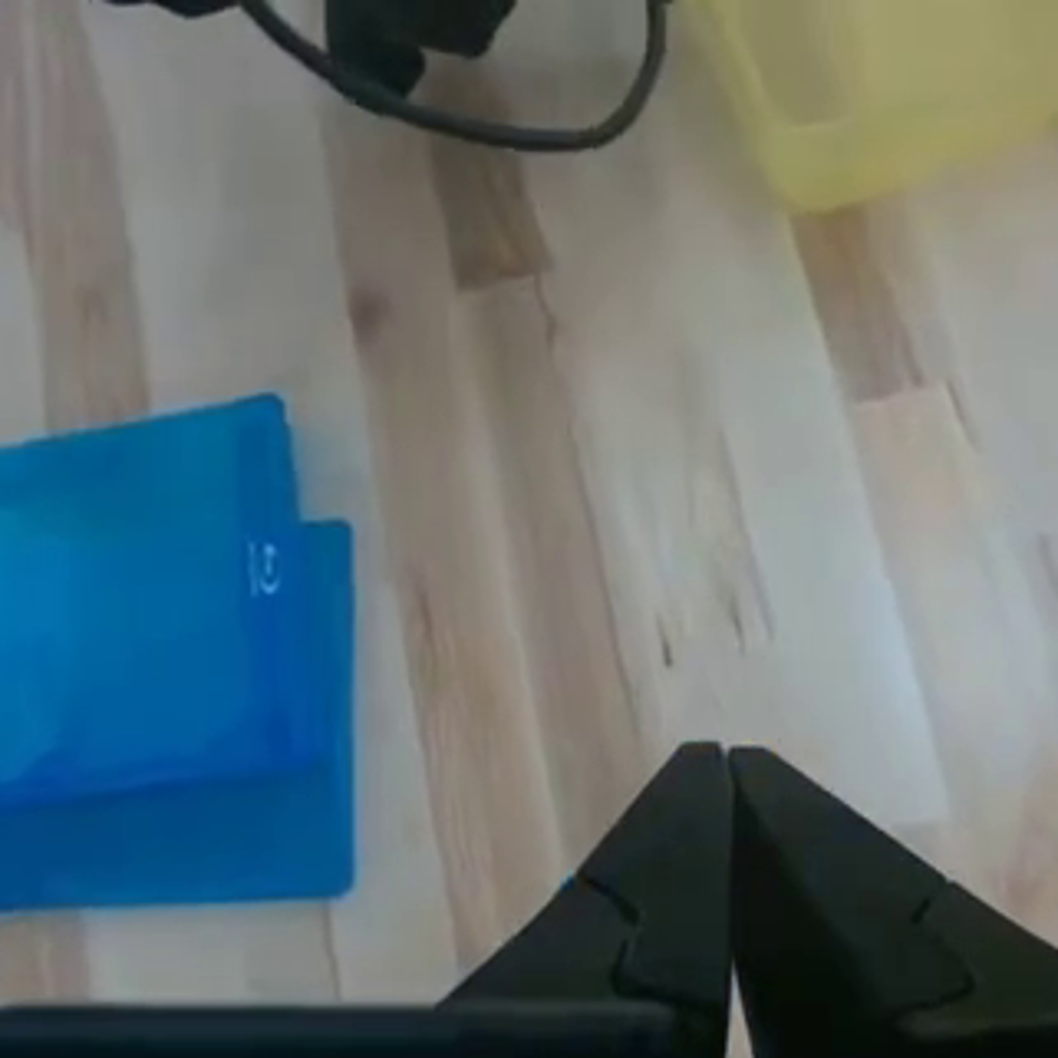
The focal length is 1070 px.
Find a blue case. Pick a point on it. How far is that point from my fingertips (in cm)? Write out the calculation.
Where the fingertips would meet: pixel (725, 783), depth ≈ 10.9 cm
Blue case: pixel (67, 575), depth ≈ 39.5 cm
Forward = object depth - fingertip depth = 39.5 - 10.9 = 28.6 cm
Right of the fingertips ≈ -21.6 cm
Down from the fingertips ≈ -2.8 cm
Straight-line distance = √(forward² + right² + down²) = √(28.6² + (-21.6)² + (-2.8)²) = 35.9 cm
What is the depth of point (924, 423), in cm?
38.2
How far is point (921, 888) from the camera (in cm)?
7.3
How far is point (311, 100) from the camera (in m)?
0.445
